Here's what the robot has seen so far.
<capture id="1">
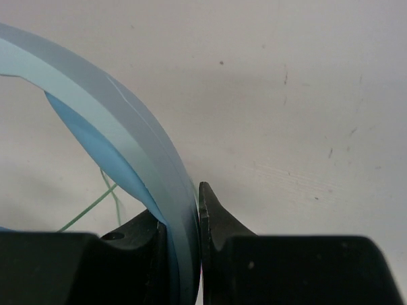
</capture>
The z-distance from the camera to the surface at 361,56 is 392 mm.
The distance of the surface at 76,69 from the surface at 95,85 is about 8 mm.
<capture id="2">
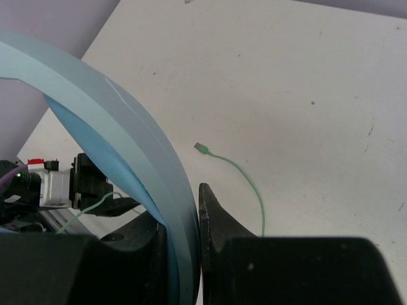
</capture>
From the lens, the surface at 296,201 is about 465 mm away.
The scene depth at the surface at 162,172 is 91 mm.
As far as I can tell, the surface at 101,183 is 445 mm from the camera.
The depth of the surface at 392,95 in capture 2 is 462 mm.
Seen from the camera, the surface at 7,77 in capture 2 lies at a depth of 77 mm.
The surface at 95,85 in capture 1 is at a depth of 86 mm.
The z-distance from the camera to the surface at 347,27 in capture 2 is 535 mm.
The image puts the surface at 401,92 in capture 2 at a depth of 459 mm.
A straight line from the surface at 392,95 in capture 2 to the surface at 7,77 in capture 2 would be 553 mm long.
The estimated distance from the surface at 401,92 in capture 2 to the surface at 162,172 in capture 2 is 526 mm.
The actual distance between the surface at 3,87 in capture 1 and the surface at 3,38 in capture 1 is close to 677 mm.
